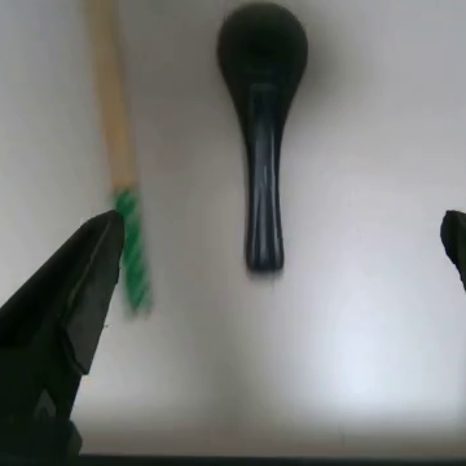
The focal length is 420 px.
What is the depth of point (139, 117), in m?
0.240
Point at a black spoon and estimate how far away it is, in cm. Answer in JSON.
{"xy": [263, 43], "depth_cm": 21.8}
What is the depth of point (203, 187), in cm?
25.0
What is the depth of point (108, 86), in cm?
23.3
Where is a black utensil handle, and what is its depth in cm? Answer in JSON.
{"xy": [263, 247], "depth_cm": 24.7}
